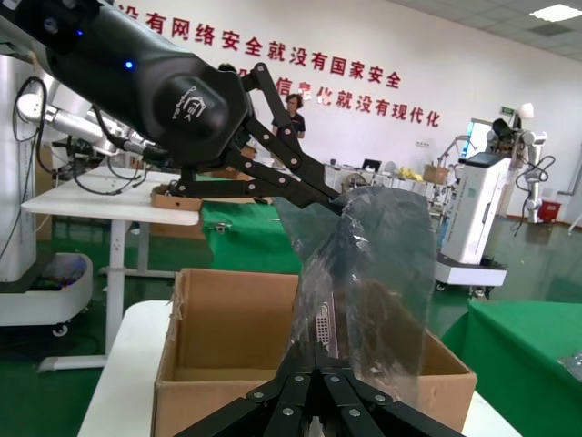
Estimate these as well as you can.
1. Depth estimate for pixel (257, 31), please.
A: 5.38 meters
B: 11.82 meters
C: 1.12 meters
D: 2.45 meters
A
2. For the log: distance between pixel (257, 31) and pixel (487, 38)?
A: 3.77 meters
B: 2.22 meters
A
3. How much extra distance from the camera does pixel (518, 96) have compared with pixel (493, 314)?
A: 24.25 meters
B: 11.10 meters
C: 2.32 meters
D: 5.08 meters
D
4. distance camera pixel (394, 155)
A: 5.93 meters
B: 13.02 meters
A
5. I want to know how far pixel (216, 208) is from pixel (493, 314).
A: 0.56 meters
B: 0.15 meters
C: 1.07 meters
D: 0.29 meters
C
